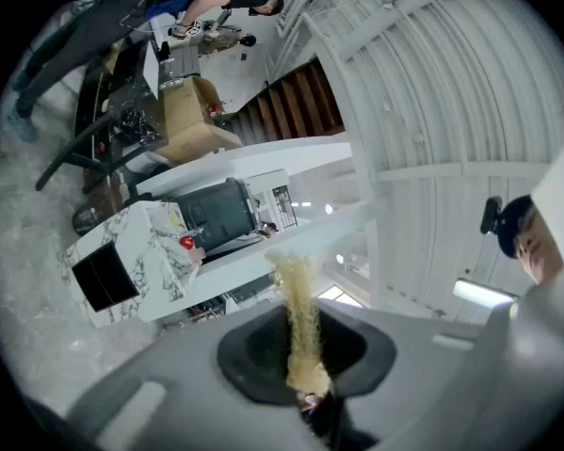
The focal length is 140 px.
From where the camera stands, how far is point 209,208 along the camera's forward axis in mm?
1300

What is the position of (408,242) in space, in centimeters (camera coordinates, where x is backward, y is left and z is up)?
(-156.3, -178.2, -23.1)

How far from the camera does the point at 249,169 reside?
5.900 feet

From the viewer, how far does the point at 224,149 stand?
139.2 cm

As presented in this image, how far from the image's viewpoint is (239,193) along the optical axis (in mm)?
1387

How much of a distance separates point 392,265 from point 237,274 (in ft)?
7.930

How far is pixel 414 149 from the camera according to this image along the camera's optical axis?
111.1cm

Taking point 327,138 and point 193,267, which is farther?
point 327,138

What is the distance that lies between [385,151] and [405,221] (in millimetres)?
1000

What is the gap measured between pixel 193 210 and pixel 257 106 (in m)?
2.612

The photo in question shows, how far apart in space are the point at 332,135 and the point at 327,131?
0.135 m

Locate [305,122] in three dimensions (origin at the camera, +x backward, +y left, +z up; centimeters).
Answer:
(-213.5, -37.5, 178.3)

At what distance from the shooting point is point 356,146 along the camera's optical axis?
1.577 meters

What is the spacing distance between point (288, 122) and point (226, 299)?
2891 millimetres

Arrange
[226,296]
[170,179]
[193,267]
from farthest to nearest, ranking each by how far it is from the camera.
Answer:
[226,296], [170,179], [193,267]

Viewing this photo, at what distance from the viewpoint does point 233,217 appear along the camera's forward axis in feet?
4.605

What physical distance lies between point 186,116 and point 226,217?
95.1 cm

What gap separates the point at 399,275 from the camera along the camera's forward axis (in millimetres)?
1827

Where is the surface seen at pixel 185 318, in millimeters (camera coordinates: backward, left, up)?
(-1208, 1049, -980)

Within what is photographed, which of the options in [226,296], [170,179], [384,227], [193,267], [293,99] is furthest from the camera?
[293,99]

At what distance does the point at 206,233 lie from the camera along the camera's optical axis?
1332mm

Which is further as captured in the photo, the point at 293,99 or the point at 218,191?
the point at 293,99
